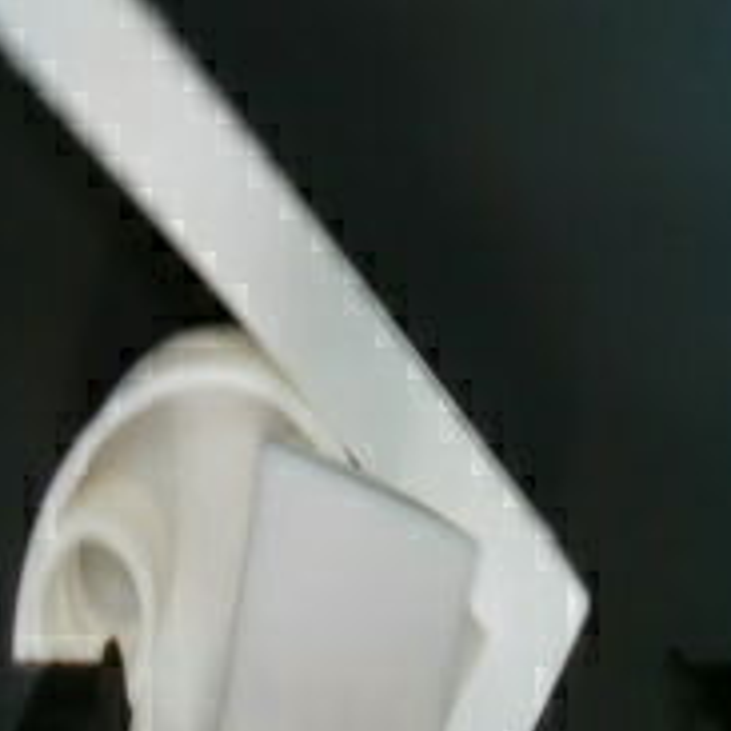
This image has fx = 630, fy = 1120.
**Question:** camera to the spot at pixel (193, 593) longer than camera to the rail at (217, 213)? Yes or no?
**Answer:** yes

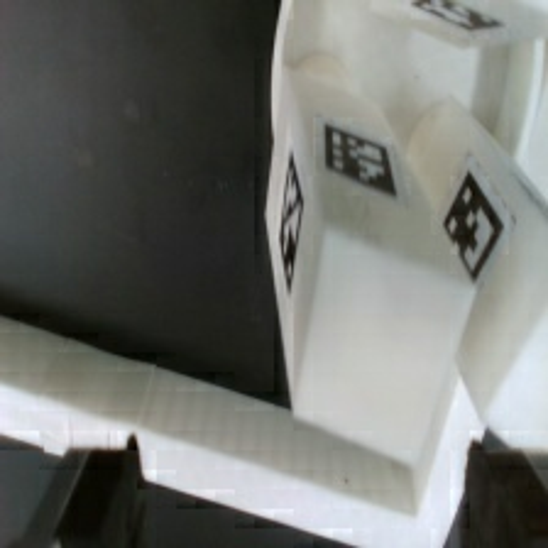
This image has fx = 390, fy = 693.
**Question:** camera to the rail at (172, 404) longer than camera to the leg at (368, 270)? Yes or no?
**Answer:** yes

